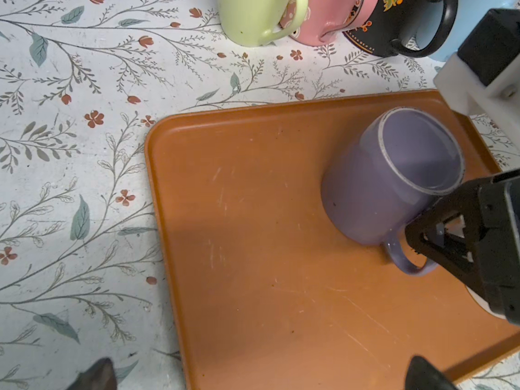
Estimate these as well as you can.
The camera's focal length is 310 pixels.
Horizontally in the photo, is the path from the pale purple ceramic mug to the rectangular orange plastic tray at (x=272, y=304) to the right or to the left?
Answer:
left
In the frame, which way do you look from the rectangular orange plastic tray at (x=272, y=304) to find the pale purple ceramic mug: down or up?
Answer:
up
